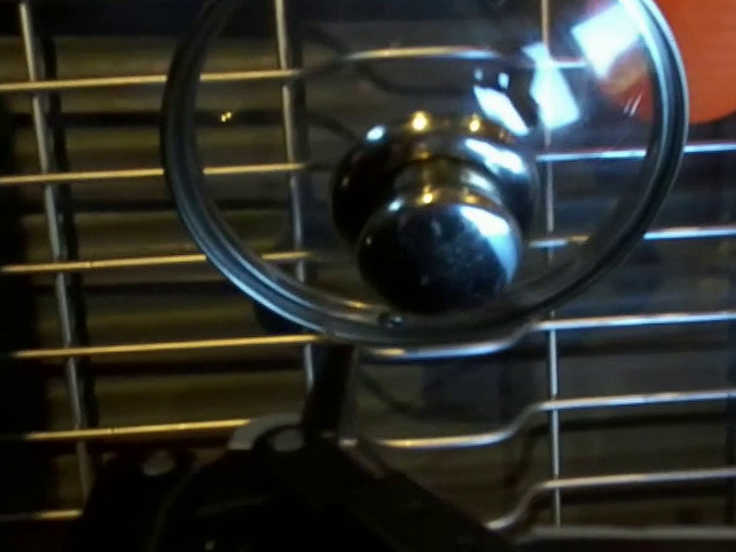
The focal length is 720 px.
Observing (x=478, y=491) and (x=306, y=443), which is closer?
(x=306, y=443)

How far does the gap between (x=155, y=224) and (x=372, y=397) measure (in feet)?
0.346

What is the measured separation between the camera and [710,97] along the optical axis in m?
0.211

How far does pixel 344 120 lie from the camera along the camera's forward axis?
26.8 centimetres

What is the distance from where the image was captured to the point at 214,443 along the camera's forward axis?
283mm

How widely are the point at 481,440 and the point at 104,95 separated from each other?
19.1 cm

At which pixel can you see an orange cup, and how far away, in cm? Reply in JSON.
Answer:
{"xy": [735, 28], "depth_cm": 18.5}

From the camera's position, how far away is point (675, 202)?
0.270m

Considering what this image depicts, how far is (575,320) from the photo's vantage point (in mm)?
268

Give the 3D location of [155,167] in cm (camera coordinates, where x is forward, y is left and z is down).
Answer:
(27.1, 7.8, -4.0)

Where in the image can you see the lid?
(440, 245)

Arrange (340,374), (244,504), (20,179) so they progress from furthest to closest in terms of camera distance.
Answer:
1. (20,179)
2. (340,374)
3. (244,504)

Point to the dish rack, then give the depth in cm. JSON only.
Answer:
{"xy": [691, 318], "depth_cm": 26.2}

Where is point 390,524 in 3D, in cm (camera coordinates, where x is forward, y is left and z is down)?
(8.8, -0.3, 3.1)

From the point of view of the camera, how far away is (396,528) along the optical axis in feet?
0.286

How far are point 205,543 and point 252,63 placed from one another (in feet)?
0.635

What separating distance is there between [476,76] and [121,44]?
0.419 ft

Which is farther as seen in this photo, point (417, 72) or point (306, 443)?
point (417, 72)

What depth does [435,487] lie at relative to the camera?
284 millimetres

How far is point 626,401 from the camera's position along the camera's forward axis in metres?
0.270
